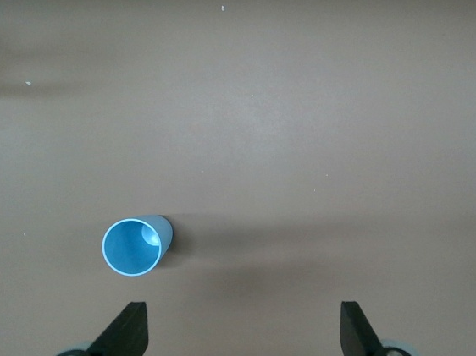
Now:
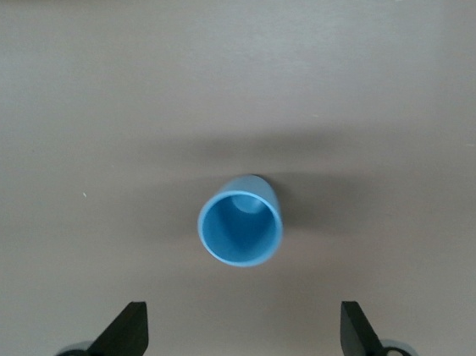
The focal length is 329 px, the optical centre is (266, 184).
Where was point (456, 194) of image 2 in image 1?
[310, 227]
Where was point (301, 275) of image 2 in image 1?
[199, 298]
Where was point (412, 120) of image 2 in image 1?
[270, 173]
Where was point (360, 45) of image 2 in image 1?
[228, 123]
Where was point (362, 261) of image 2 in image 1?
[247, 284]
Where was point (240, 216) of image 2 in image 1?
[145, 247]
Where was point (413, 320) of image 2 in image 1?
[294, 337]
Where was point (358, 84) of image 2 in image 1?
[229, 149]
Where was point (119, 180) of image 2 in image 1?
[54, 222]
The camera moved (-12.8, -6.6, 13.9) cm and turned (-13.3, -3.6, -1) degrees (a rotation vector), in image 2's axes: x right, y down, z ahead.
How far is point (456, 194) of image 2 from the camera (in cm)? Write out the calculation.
Match in image 1: (310, 227)
Lens distortion: small
Without the rotation = (310, 227) rotated by (13.3, 3.6, 1) degrees = (331, 151)
Disparity in x = 331 − 456 = -125 px
Pixels from centre = 331 − 266 = 65 px
Depth = (focal length × move right − pixels from centre × move ahead) ÷ disparity = (329 × (-12.8) − 65 × 13.9) ÷ (-125) = (-4211.2 − 903.5) ÷ (-125) = -5114.7 ÷ (-125) = 40.9 cm
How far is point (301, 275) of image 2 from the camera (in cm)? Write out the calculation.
Match in image 1: (199, 298)
Lens distortion: small
Without the rotation = (199, 298) rotated by (13.3, 3.6, 1) degrees = (222, 216)
Disparity in x = 222 − 301 = -79 px
Pixels from centre = 222 − 266 = -44 px
Depth = (focal length × move right − pixels from centre × move ahead) ÷ disparity = (329 × (-12.8) − (-44) × 13.9) ÷ (-79) = (-4211.2 − (-611.6)) ÷ (-79) = -3599.6 ÷ (-79) = 45.6 cm
